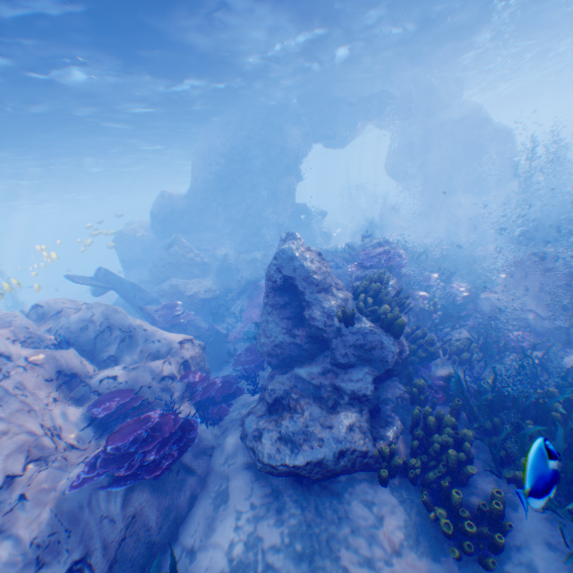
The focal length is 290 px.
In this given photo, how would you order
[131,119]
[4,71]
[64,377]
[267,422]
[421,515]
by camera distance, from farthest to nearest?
[131,119]
[4,71]
[64,377]
[267,422]
[421,515]

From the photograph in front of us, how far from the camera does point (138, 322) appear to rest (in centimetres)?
943

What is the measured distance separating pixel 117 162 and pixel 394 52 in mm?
25576

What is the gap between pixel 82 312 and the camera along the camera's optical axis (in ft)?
31.9

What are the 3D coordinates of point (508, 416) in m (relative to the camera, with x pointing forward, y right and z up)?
(5.84, 4.54, -2.66)

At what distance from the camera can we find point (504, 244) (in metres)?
19.4

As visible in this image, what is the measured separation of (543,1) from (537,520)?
23248 mm

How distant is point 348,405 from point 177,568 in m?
4.06

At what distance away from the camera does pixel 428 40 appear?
54.2ft

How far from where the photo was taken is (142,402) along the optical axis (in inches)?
292

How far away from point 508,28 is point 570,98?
57.5 metres

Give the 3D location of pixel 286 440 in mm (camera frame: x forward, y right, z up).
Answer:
(5289, -8, -2851)

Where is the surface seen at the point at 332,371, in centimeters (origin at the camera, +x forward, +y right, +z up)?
(677, 109, -200)

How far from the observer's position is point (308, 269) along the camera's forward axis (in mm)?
7867

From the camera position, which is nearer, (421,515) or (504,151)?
(421,515)

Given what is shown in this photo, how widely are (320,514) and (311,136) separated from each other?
24205 mm

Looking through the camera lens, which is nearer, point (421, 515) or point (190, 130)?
point (421, 515)

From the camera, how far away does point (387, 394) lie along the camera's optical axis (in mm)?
6488

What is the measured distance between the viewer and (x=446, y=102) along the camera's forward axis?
23.7 m

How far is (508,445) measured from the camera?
496 centimetres

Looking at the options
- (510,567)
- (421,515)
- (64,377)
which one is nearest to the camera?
(510,567)

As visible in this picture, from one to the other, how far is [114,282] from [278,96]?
16536 mm

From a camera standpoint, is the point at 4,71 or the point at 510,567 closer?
the point at 510,567
